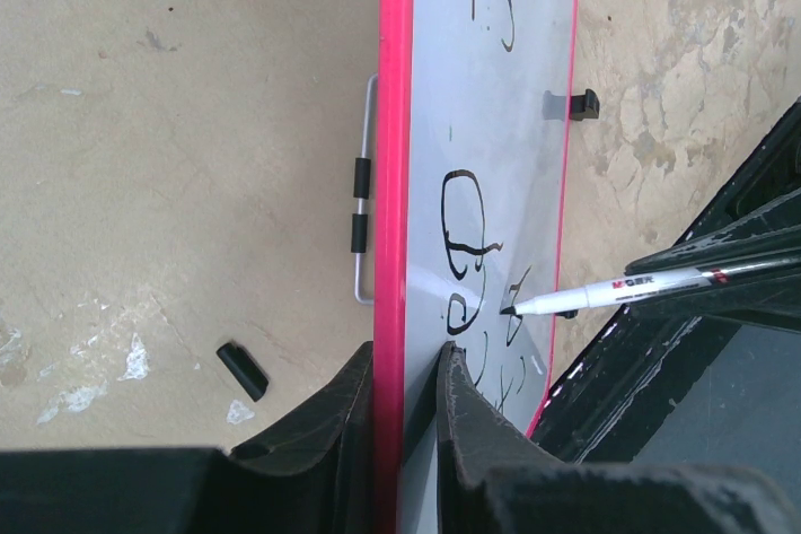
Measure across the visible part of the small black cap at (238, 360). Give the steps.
Physical size ≈ 4.2 cm
Opposite edges: (224, 343), (264, 393)
Apparent size = sqrt((264 - 224)^2 + (393 - 343)^2) = 64 px
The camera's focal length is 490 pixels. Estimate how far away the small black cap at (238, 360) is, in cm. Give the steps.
Distance from the camera = focal length * physical size / apparent size = 490 * 4.2 / 64 = 32.2 cm
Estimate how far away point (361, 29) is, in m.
0.31
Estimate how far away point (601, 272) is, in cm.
40.5
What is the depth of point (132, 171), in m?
0.28
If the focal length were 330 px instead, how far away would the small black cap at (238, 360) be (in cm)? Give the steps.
Distance from the camera = focal length * physical size / apparent size = 330 * 4.2 / 64 = 21.7 cm
